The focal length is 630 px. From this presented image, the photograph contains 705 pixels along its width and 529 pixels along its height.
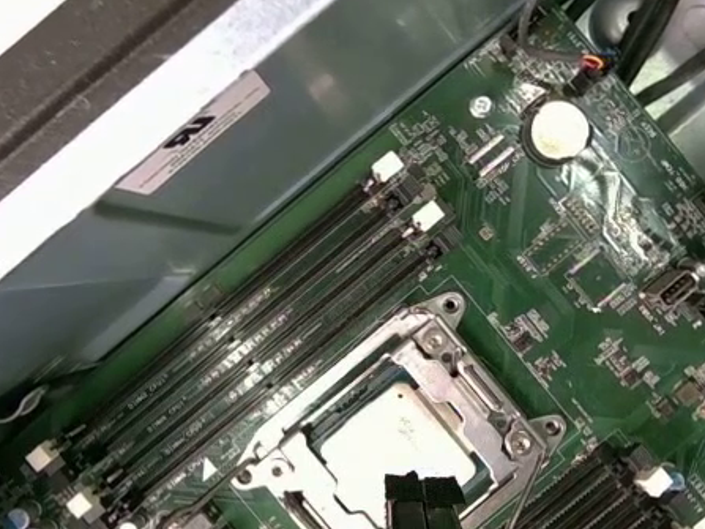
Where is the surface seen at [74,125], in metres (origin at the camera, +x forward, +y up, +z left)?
(0.070, 0.015, 0.031)

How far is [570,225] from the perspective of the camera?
0.21 metres

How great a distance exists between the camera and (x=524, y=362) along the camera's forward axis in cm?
21.6

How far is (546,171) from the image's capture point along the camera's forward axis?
0.21 meters

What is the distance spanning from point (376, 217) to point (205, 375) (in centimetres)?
8.1

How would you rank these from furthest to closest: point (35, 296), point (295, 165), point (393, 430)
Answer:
point (393, 430) > point (295, 165) > point (35, 296)

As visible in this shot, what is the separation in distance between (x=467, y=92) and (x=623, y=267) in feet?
0.27

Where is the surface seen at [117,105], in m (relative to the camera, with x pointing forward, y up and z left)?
(0.070, 0.018, 0.026)

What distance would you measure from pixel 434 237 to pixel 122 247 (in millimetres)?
107

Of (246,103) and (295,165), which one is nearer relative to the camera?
(246,103)

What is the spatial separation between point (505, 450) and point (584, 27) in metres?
0.16

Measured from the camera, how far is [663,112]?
22.6cm

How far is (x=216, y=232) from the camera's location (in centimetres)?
18.6

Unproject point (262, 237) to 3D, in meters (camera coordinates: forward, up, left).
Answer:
(0.219, 0.009, 0.031)

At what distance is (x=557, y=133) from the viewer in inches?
8.19

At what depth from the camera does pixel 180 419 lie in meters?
0.22

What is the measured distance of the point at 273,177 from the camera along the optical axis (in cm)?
18.0

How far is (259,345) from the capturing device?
0.718 ft

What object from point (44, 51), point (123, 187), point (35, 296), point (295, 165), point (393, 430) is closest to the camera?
point (44, 51)

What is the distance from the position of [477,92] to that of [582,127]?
0.04m

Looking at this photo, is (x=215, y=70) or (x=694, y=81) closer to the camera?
(x=215, y=70)

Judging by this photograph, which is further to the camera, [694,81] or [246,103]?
[694,81]

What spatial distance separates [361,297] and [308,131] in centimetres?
7.1
